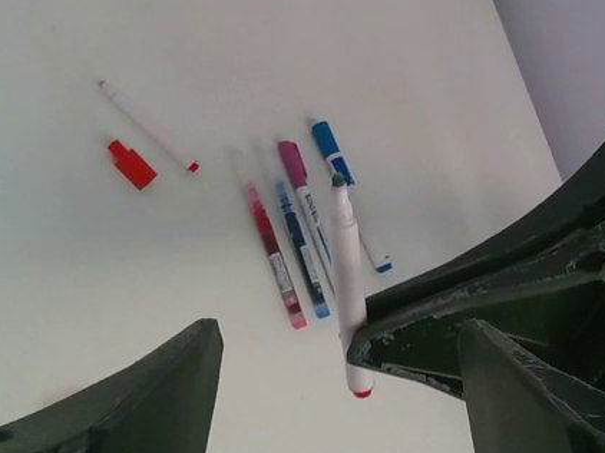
Is the list [the red pen at (258, 211), the red cap at (134, 168)] already sorted by image x from largest to smallest, with x growing rightward?
A. no
B. yes
=> B. yes
To start with the rightmost of the two items in the image, which should the arm pick up, the red cap at (134, 168) or the magenta-capped pen at (290, 154)?
A. the red cap
B. the magenta-capped pen
=> B. the magenta-capped pen
